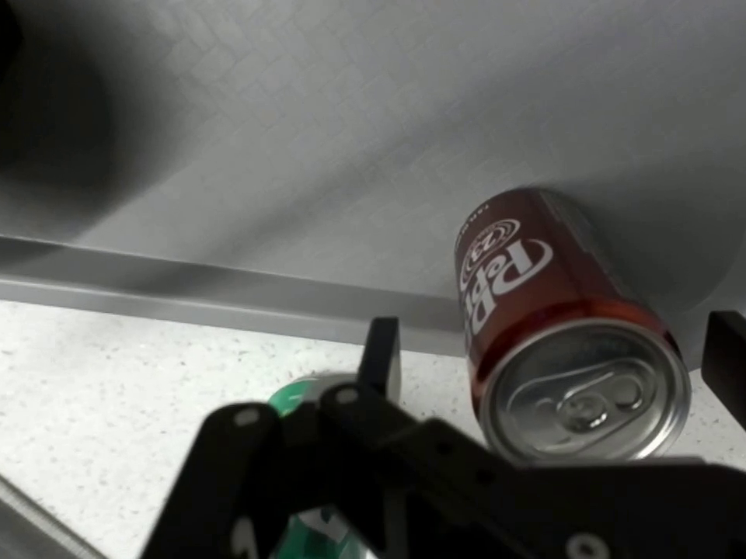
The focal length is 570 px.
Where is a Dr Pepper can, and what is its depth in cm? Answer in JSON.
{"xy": [550, 296], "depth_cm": 14.8}
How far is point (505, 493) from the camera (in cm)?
7.9
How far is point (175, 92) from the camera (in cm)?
20.8
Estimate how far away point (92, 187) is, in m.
0.22
